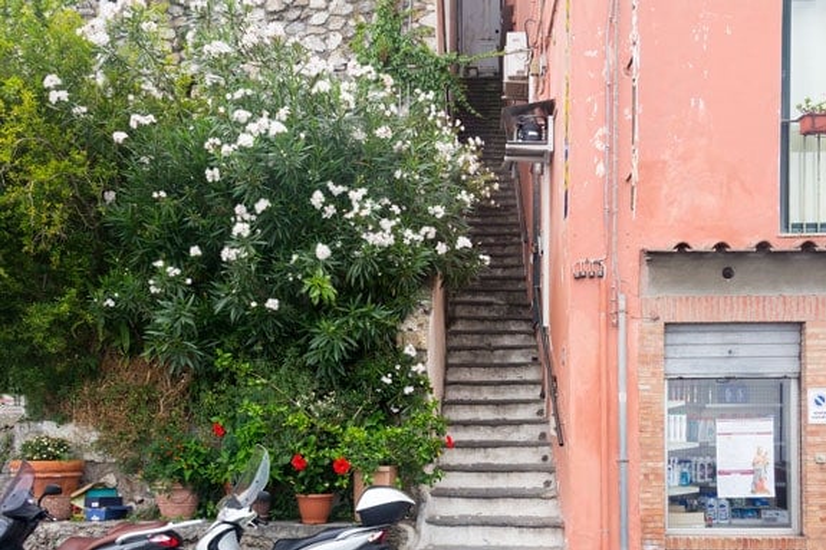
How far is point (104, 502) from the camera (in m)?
8.727
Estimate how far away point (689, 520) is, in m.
8.109
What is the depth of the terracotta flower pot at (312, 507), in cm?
825.8
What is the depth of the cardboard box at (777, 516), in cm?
809.4
